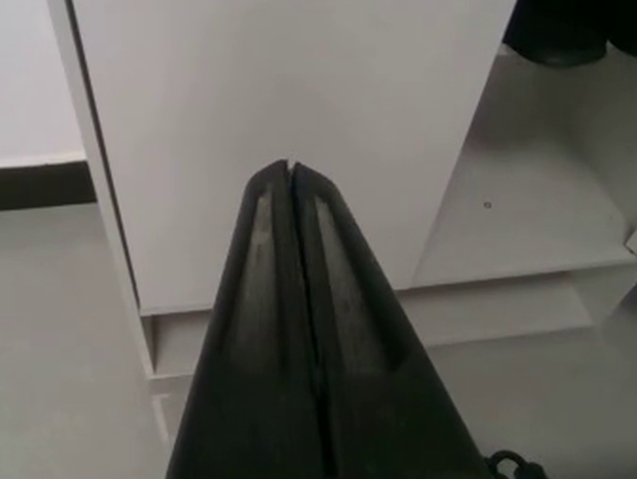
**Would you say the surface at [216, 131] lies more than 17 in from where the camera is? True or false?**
false

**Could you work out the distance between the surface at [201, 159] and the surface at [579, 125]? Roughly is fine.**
around 16 in

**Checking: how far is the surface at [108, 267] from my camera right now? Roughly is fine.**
around 23 in

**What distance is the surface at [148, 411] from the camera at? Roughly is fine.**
around 20 in

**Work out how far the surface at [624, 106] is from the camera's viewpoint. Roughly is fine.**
around 20 in

